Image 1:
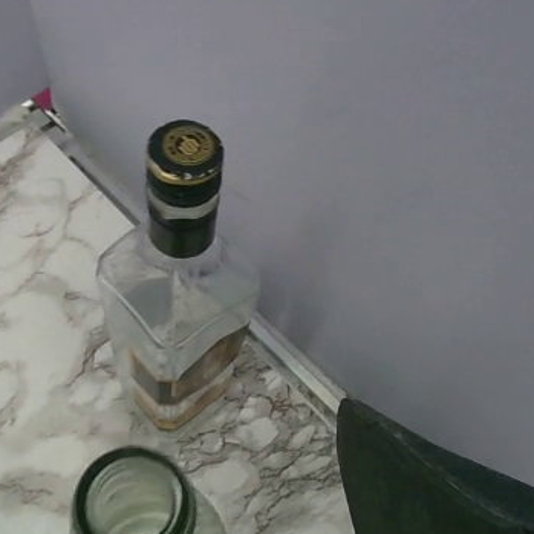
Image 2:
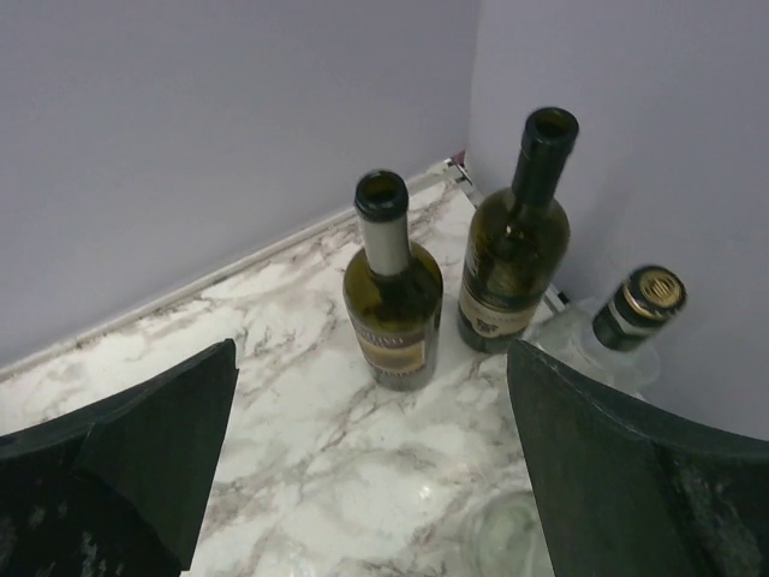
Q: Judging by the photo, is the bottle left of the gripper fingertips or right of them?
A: Right.
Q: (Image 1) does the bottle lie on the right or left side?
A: Left.
